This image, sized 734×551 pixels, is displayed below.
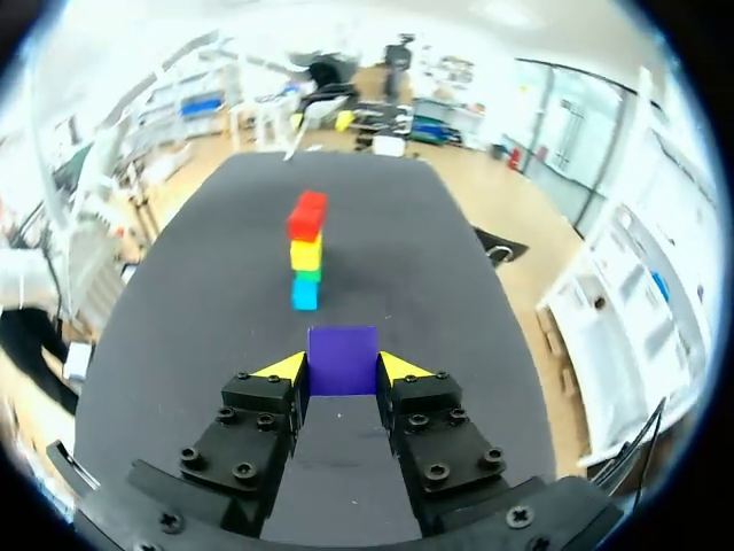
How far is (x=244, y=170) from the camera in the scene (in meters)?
0.622

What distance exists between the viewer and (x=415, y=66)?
2.995m

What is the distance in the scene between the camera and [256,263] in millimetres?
365

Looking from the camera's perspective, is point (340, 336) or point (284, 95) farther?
point (284, 95)

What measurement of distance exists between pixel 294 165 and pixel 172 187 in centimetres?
275.0

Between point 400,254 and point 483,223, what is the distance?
6.629 feet

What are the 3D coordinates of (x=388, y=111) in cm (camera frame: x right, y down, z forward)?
(39.2, -168.1, 220.8)

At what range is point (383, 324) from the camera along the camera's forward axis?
0.997 feet

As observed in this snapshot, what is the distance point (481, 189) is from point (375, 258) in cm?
280.0

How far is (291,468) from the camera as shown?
172mm

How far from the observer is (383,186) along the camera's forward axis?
583mm

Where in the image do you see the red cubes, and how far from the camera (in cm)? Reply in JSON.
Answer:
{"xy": [306, 217], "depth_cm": 26.1}

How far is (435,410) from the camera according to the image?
74mm

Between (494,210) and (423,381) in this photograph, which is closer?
(423,381)

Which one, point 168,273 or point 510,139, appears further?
point 510,139

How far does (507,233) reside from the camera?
195.0 centimetres

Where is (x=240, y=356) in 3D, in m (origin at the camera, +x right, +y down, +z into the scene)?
(-0.134, 0.107, 0.256)

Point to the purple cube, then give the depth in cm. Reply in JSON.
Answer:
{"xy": [342, 359], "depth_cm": 11.1}

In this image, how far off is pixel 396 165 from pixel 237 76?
4.603m
